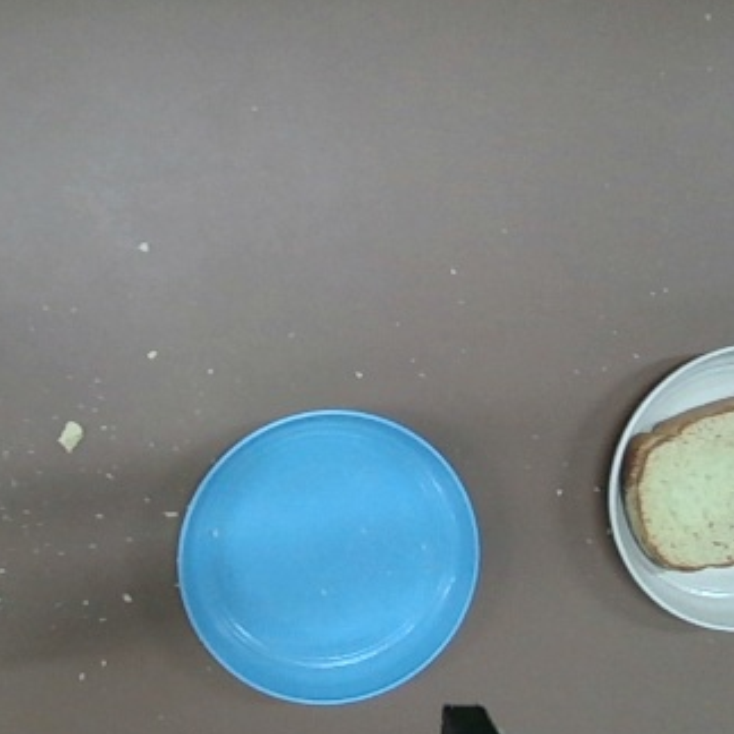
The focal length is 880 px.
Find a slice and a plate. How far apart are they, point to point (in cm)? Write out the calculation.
Slice: at (728, 479), depth ~ 58.9 cm
Plate: at (331, 535), depth ~ 58.9 cm
Offset across the image ~ 27.1 cm
Depth offset = 58.9 - 58.9 = 0.0 cm
Total distance = sqrt(offset across the image**2 + depth offset**2) = sqrt(27.1**2 + 0.0**2) = 27.1 cm
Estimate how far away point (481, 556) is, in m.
0.603
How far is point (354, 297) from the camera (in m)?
0.578
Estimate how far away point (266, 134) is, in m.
0.562
